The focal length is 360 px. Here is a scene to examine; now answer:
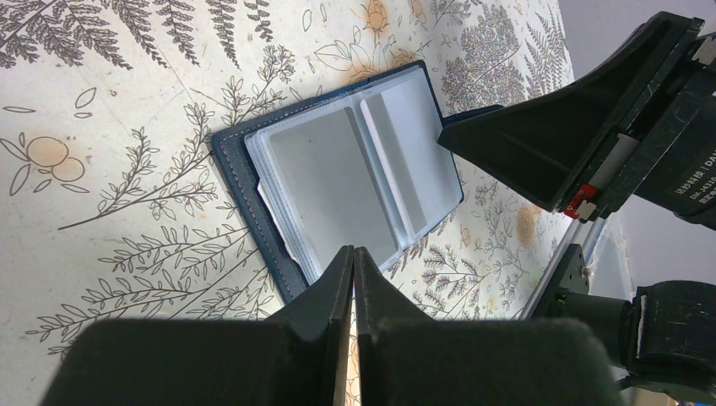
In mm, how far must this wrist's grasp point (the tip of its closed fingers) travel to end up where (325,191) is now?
42

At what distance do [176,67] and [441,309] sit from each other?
0.213 meters

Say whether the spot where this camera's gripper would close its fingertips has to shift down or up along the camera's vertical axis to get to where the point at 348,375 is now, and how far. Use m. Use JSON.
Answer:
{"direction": "down", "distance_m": 0.025}

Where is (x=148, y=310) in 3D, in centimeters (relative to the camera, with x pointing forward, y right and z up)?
(13.4, -7.9, -3.9)

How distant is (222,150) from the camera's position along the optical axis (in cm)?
15.1

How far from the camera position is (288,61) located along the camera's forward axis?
0.178 meters

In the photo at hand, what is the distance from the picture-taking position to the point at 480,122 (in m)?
0.214

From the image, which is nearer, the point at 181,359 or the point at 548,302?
the point at 181,359

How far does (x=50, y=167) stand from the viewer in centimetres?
11.7

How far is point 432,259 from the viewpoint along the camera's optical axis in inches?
9.88

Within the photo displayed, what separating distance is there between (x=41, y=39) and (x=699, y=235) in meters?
0.732

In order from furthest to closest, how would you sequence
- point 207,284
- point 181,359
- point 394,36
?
point 394,36, point 207,284, point 181,359

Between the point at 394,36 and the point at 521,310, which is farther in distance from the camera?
the point at 521,310

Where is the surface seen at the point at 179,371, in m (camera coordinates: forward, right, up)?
(0.030, -0.015, -0.014)

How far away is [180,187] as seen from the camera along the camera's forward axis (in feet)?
0.469

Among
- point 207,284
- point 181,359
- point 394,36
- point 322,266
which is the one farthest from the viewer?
point 394,36

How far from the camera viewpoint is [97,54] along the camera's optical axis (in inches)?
4.96

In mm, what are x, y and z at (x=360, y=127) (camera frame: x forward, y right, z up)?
(195, 1, 43)

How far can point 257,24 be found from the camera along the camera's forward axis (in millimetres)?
168

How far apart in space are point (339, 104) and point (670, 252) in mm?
632

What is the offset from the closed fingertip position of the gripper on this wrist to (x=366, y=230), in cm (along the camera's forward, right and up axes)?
(4.7, 0.6, 0.6)

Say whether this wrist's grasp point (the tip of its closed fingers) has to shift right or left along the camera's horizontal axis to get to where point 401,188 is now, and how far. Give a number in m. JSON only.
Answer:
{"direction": "right", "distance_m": 0.027}

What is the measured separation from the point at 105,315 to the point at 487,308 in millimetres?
263

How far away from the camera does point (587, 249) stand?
1.495ft

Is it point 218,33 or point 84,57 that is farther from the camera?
point 218,33

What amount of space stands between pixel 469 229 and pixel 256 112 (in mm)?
188
